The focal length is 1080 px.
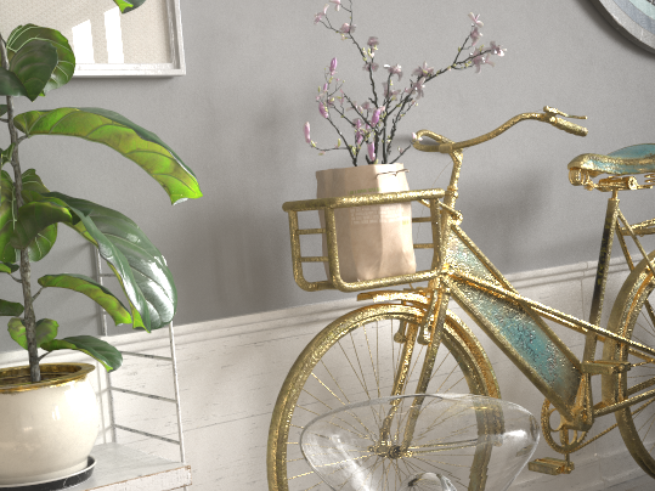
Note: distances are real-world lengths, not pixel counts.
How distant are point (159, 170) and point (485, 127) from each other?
1124 mm

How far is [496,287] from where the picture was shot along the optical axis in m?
2.39

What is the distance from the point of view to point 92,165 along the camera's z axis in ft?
6.70

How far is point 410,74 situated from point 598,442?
1.13 meters

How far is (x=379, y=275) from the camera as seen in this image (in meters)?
2.16

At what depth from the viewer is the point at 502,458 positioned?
1808 mm

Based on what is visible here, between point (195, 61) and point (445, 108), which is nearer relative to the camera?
point (195, 61)

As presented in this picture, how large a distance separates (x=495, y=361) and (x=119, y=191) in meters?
1.09

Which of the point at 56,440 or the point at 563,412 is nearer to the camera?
the point at 56,440

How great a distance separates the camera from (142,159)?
5.89 feet

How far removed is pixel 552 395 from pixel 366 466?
844 mm

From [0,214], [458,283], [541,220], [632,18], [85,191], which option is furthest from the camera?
[632,18]

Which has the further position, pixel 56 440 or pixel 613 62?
pixel 613 62

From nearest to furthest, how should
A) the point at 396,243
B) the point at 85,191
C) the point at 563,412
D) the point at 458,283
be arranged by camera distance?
the point at 85,191 → the point at 396,243 → the point at 458,283 → the point at 563,412

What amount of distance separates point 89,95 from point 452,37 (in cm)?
98

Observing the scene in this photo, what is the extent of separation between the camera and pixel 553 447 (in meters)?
2.56

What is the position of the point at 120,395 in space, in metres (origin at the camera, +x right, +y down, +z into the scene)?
(-0.40, 0.29, 2.07)

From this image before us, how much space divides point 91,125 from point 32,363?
41 cm

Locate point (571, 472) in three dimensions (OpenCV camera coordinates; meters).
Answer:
(0.63, 0.59, 2.83)

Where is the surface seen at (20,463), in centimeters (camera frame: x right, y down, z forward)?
(-48, 34, 166)

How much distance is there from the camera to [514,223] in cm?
274

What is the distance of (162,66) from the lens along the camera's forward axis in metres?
2.11

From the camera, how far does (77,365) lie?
6.01 ft
